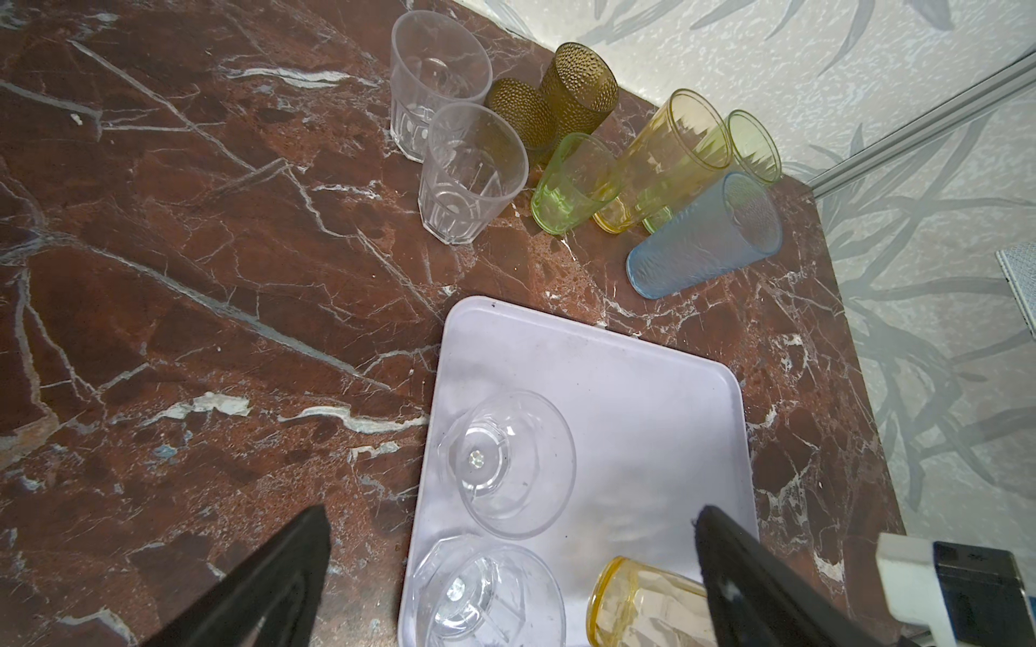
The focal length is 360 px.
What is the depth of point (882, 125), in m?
0.654
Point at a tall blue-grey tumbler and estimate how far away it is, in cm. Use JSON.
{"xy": [724, 232], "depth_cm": 33.2}
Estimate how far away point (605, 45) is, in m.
0.535
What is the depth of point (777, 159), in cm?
40.1
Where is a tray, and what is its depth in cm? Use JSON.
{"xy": [649, 403], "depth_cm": 40.4}
